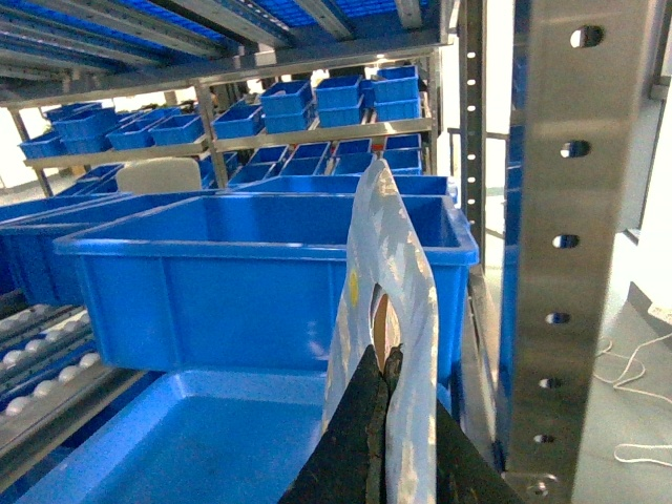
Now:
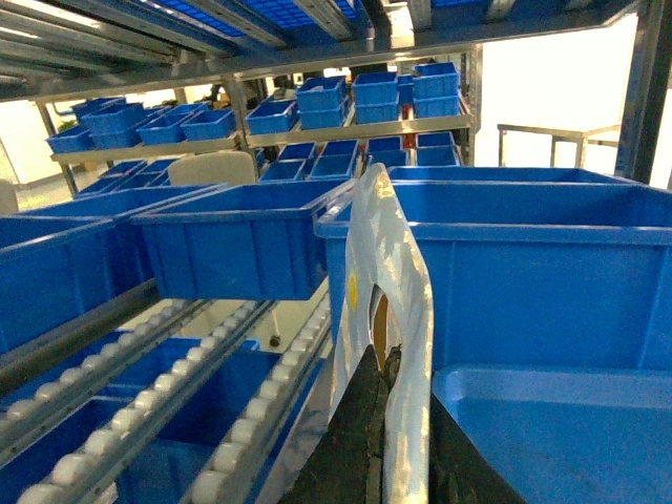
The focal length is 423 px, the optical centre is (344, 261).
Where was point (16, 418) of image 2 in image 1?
out of view
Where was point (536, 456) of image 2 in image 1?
[228, 452]
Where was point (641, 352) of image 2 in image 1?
hidden
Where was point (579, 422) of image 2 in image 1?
[293, 422]
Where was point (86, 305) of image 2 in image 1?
out of view
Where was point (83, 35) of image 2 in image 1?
out of view
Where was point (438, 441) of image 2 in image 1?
on the gripper
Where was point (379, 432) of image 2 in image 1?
on the gripper
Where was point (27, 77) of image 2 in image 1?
out of view
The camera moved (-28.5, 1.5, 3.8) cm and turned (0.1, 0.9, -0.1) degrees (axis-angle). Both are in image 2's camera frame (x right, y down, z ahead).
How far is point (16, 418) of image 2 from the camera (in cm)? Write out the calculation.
In image 1: out of view, so can't triangulate
Estimated depth ≈ 49.9 cm
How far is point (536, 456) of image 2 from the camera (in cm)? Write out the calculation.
In image 1: (228, 452)
Lens distortion: small
With the camera's turn undone = (228, 452) rotated by (-0.1, -0.9, 0.1) degrees = (220, 454)
Shift in x = 220 − 536 = -316 px
Pixels from centre = 220 − 344 = -124 px
Depth = (focal length × move right − pixels from centre × move ahead) ÷ shift = (423 × (-28.5) − (-124) × 3.8) ÷ (-316) = (-12055.5 − (-471.2)) ÷ (-316) = -11584.3 ÷ (-316) = 36.7 cm
